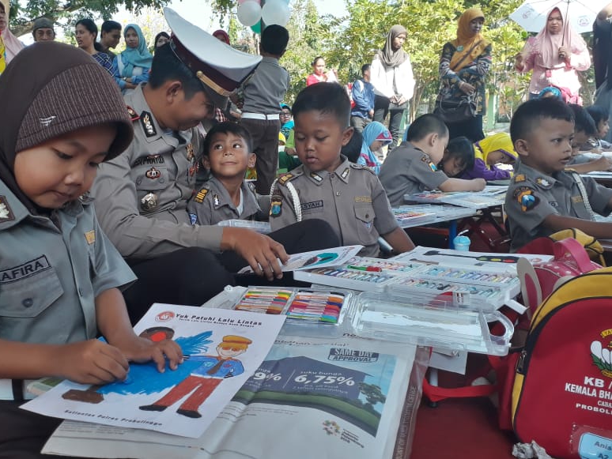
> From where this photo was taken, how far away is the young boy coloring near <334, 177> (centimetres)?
194 cm
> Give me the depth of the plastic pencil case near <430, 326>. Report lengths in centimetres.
102 cm
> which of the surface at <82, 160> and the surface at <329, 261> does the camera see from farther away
the surface at <329, 261>
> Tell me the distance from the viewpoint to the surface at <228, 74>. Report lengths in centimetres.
148 cm
